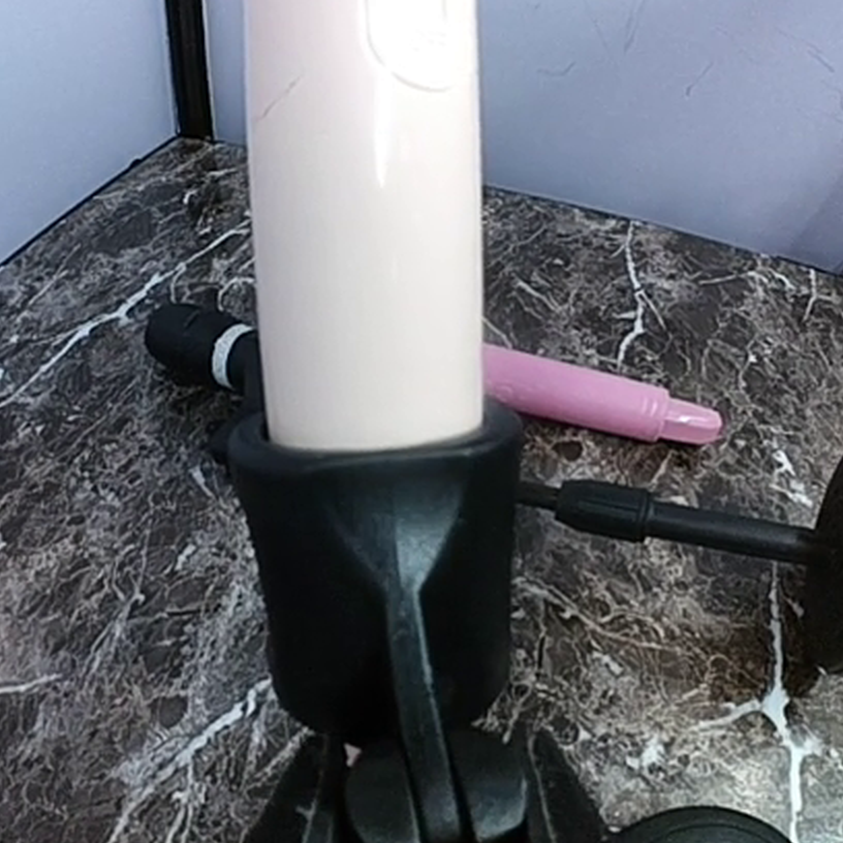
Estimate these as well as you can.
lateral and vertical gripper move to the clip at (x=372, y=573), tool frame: 1 cm to the left, then 3 cm up.
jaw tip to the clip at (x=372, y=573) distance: 3 cm.
